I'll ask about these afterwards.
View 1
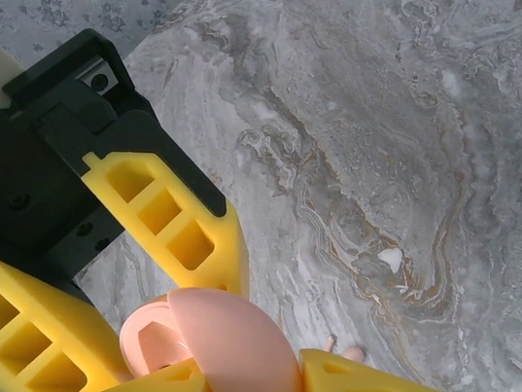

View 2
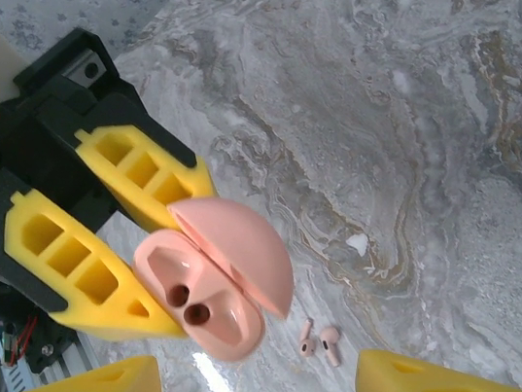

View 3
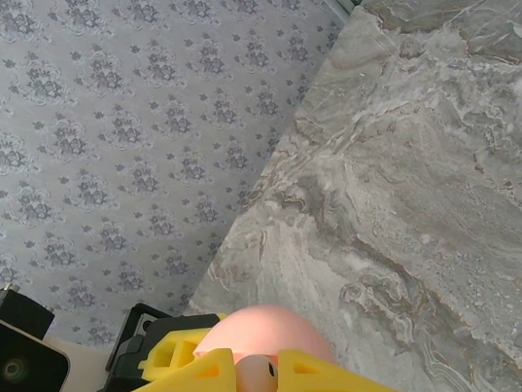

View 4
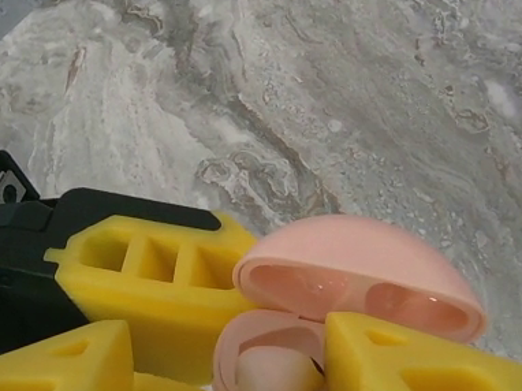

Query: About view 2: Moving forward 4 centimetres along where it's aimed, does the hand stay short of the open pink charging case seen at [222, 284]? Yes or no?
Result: no
